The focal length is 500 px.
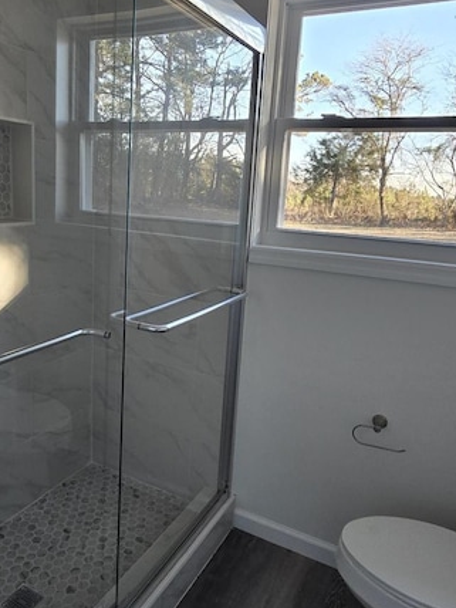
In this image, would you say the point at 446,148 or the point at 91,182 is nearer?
the point at 446,148

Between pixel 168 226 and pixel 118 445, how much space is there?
972mm

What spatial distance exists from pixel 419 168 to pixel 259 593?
1570mm

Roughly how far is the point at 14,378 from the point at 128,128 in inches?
42.1

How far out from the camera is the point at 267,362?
195cm

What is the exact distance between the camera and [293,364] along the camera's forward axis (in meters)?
1.91

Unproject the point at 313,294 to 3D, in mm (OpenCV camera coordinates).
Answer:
(295, -39, 1824)

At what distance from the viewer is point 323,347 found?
185cm

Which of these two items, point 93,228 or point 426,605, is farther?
point 93,228

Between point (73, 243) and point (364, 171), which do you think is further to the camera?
point (73, 243)

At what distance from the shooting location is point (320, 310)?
6.00ft

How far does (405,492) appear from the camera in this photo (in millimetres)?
1820

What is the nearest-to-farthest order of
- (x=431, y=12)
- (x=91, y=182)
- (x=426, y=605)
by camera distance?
(x=426, y=605) < (x=431, y=12) < (x=91, y=182)

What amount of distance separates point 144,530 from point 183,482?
265 millimetres

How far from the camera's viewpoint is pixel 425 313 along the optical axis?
66.1 inches

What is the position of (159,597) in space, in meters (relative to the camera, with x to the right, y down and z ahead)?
(-0.23, 0.94, 1.62)

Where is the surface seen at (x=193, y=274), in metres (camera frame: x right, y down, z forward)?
(-0.14, -0.12, 1.91)

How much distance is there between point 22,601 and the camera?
163 centimetres

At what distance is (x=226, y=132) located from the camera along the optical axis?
1.82 meters

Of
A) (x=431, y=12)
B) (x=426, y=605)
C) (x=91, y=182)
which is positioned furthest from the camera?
(x=91, y=182)

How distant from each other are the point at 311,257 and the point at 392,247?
27 cm

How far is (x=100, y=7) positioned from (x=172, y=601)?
7.02 ft

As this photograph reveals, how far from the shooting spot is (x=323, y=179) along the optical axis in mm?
1819
